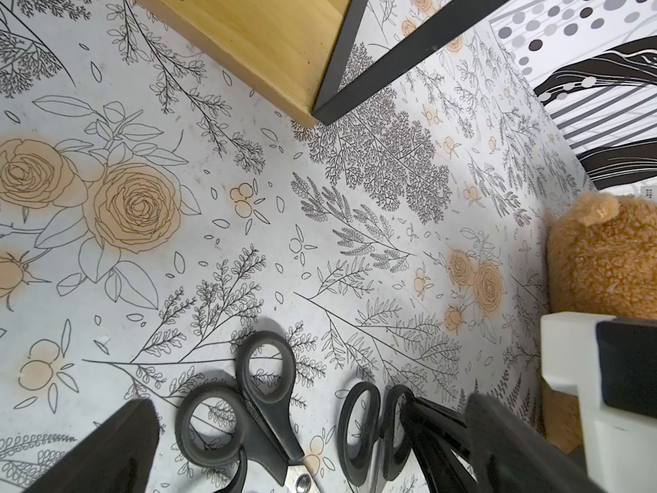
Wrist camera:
The z-distance from the camera to the brown teddy bear seen at (638, 259) is 0.272 m.
The lateral correction needed for the brown teddy bear seen at (638, 259) is to the right.
